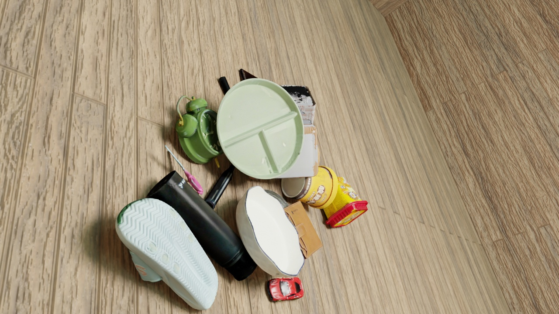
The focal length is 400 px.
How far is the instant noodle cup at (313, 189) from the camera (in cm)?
107.5
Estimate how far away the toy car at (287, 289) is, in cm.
88.1
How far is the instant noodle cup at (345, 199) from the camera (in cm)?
118.0
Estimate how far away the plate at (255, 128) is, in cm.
90.5
